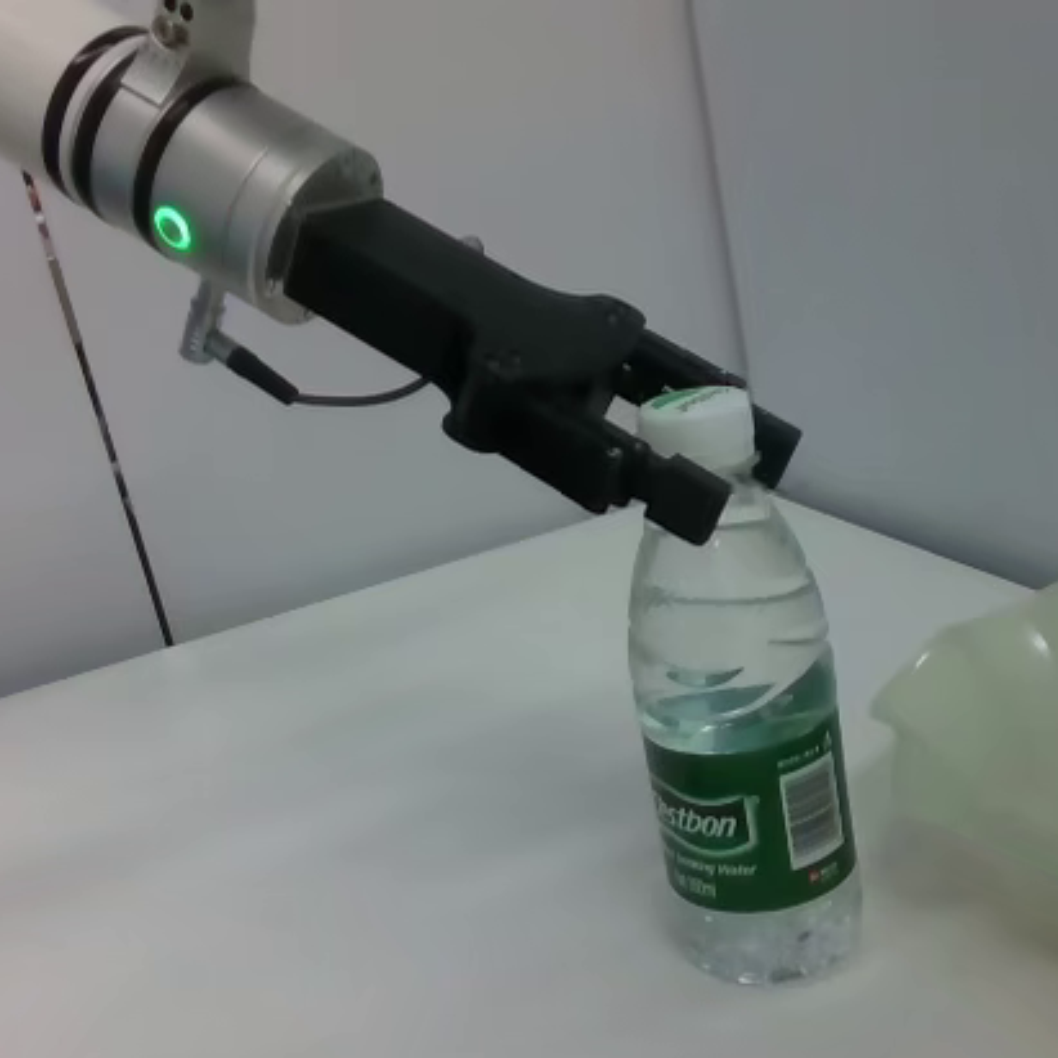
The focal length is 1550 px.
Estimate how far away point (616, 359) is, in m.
0.433
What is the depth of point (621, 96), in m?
0.890
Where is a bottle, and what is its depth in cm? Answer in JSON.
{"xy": [732, 655], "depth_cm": 43.8}
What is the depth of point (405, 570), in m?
0.932
